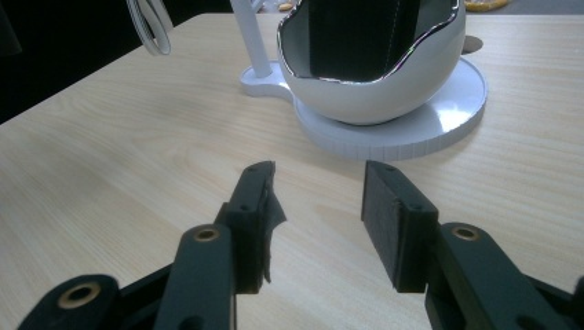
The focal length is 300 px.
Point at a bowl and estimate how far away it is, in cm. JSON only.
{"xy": [361, 83], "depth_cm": 19.3}
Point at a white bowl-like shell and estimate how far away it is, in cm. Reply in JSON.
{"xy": [353, 102], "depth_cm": 20.4}
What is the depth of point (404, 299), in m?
0.162
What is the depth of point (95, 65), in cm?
60.4
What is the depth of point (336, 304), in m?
0.167
